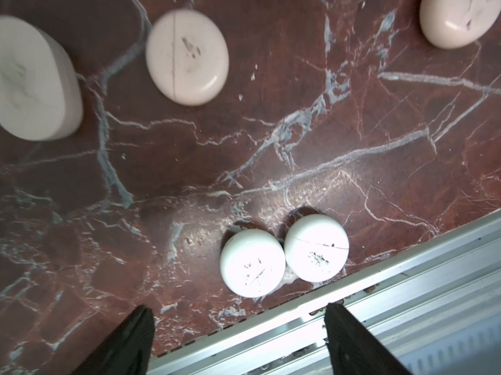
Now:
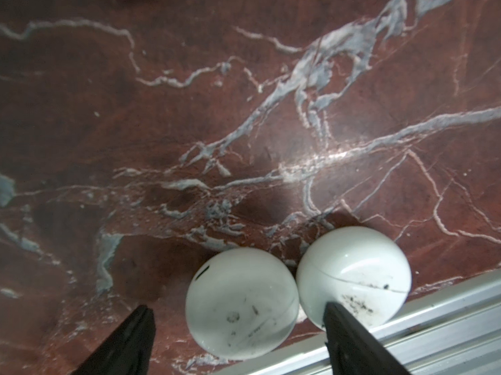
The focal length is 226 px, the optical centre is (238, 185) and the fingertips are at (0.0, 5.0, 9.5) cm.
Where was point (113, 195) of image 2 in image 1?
[181, 201]
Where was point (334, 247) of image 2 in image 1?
[302, 224]
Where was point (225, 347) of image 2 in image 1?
[243, 285]
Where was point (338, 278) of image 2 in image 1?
[305, 241]
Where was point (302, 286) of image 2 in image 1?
[287, 252]
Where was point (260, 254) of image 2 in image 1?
[261, 231]
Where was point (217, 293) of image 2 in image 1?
[238, 251]
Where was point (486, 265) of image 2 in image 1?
[410, 241]
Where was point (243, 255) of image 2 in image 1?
[250, 232]
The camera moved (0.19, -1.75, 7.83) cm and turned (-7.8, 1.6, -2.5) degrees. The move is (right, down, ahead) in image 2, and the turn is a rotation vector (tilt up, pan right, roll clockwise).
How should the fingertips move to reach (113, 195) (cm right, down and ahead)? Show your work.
Same point in image 1: (181, 201)
Lens distortion: small
Without the rotation = (181, 201) rotated by (7.8, -1.6, 2.5) degrees = (174, 168)
Parallax in x = 174 − 113 = 61 px
Pixels from centre = 174 − 238 = -64 px
Depth = (focal length × move right − pixels from centre × move ahead) ÷ parallax = (226 × 0.19 − (-64) × 7.83) ÷ 61 = (42.94 − (-501.12)) ÷ 61 = 544.06 ÷ 61 = 8.9 cm
Right of the camera = (x − centre x) × depth ÷ focal length = (113 − 238) × 8.9 ÷ 226 = -4.9 cm
Down from the camera = (y − centre y) × depth ÷ focal length = (195 − 185) × 8.9 ÷ 226 = 0.4 cm
From the fingertips = (right, down, depth) − fingertips = (-4.9, 0.4, 8.9) − (0.0, 5.0, 9.5) = (-4.9, -4.6, -0.6) cm
Is that point where the fingertips would close? no
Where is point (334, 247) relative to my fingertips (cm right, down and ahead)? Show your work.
Same point in image 1: (302, 224)
Lens distortion: small
Without the rotation = (302, 224) rotated by (7.8, -1.6, 2.5) degrees = (293, 195)
Parallax in y = 195 − 247 = -52 px
Pixels from centre = 195 − 185 = 10 px
Depth = (focal length × move down − pixels from centre × move ahead) ÷ parallax = (226 × (-1.75) − 10 × 7.83) ÷ (-52) = (-395.5 − 78.3) ÷ (-52) = -473.8 ÷ (-52) = 9.1 cm
Right of the camera ≈ 3.9 cm
Down from the camera ≈ 2.3 cm
From the fingertips = (right, down, depth) − fingertips = (3.9, 2.3, 9.1) − (0.0, 5.0, 9.5) = (3.9, -2.7, -0.4) cm
Is that point where the fingertips would close? no
